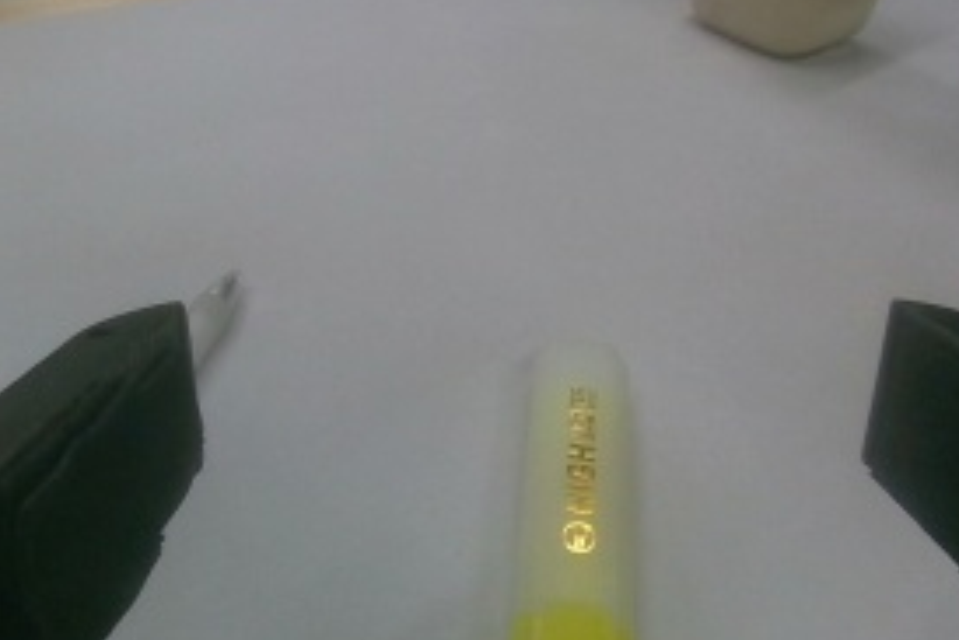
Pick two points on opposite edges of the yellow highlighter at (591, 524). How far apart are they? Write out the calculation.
True size ~ 2.6 cm
Opposite edges: (519, 524), (631, 524)
Size in the image = 631 - 519 = 112 px
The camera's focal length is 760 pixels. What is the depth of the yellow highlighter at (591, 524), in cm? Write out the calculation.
Distance = focal length * true size / size in the image = 760 * 2.6 / 112 = 17.6 cm
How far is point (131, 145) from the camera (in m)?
0.30
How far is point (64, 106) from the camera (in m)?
0.32
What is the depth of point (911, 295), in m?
0.26
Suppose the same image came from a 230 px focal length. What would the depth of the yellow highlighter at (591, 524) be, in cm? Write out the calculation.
Distance = focal length * true size / size in the image = 230 * 2.6 / 112 = 5.3 cm
